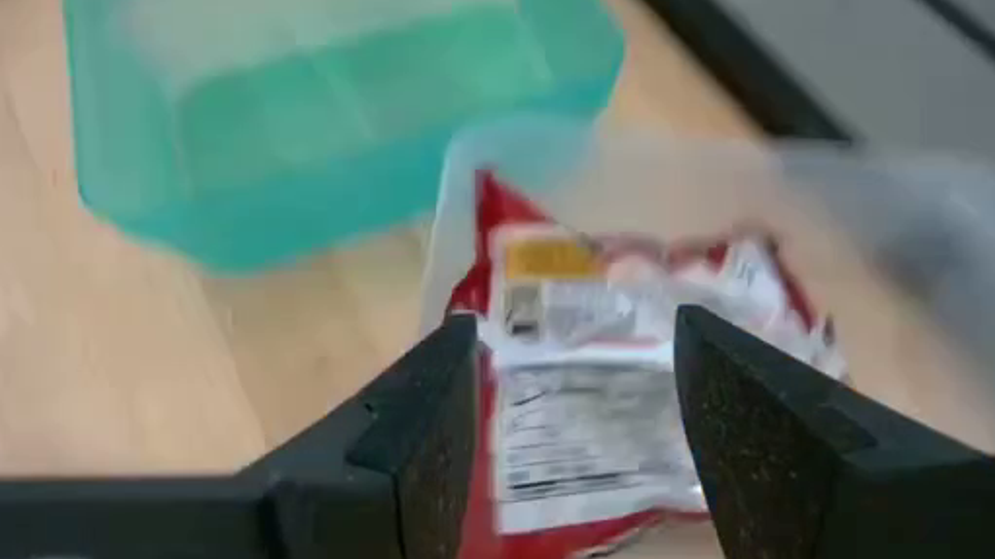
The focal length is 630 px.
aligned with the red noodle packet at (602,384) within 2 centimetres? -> No
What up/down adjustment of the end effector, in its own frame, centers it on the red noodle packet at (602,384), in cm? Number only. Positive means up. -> -4
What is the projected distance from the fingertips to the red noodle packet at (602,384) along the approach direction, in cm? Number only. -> 5
